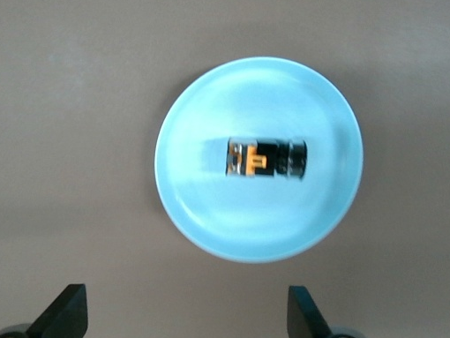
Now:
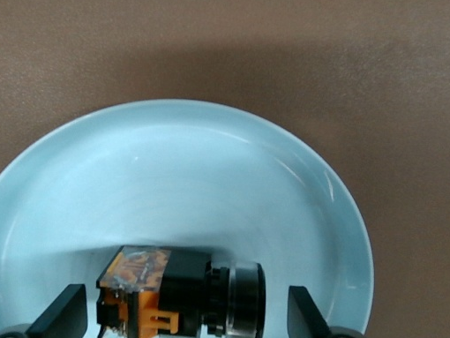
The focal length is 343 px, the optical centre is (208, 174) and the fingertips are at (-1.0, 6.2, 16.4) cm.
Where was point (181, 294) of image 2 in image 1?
[267, 150]
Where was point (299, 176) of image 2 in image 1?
[323, 100]
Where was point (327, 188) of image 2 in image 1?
[339, 106]
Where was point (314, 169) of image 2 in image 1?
[332, 95]
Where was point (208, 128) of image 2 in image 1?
[277, 74]
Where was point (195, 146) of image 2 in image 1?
[270, 83]
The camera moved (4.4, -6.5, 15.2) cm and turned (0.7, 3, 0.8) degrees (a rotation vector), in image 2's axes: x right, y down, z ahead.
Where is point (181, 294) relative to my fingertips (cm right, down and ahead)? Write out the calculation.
In image 1: (267, 150)
Lens distortion: small
Without the rotation = (267, 150) rotated by (-0.7, -3, -0.8) degrees = (248, 154)
Parallax in y = 154 - 294 = -140 px
Pixels from centre = 154 - 174 = -20 px
Depth = (focal length * move down - pixels from centre * move ahead) / parallax = (343 * (-6.5) - (-20) * 15.2) / (-140) = (-2229.5 - (-304)) / (-140) = -1925.5 / (-140) = 13.8 cm
Right of the camera = (x - centre x) * depth / focal length = (181 - 208) * 13.8 / 343 = -1.1 cm
Down from the camera = (y - centre y) * depth / focal length = (294 - 174) * 13.8 / 343 = 4.8 cm
Offset = (right, down, depth) - fingertips = (-1.1, 4.8, 13.8) - (-1.0, 6.2, 16.4) = (-0.1, -1.4, -2.6) cm
Would the fingertips close on that exact spot? maybe
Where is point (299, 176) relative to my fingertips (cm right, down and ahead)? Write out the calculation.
In image 1: (323, 100)
Lens distortion: small
Without the rotation = (323, 100) rotated by (-0.7, -3, -0.8) degrees = (302, 104)
Parallax in y = 104 - 176 = -72 px
Pixels from centre = 104 - 174 = -70 px
Depth = (focal length * move down - pixels from centre * move ahead) / parallax = (343 * (-6.5) - (-70) * 15.2) / (-72) = (-2229.5 - (-1064)) / (-72) = -1165.5 / (-72) = 16.2 cm
Right of the camera = (x - centre x) * depth / focal length = (299 - 208) * 16.2 / 343 = 4.3 cm
Down from the camera = (y - centre y) * depth / focal length = (176 - 174) * 16.2 / 343 = 0.1 cm
Offset = (right, down, depth) - fingertips = (4.3, 0.1, 16.2) - (-1.0, 6.2, 16.4) = (5.3, -6.1, -0.2) cm
Would the fingertips close on that exact spot? no
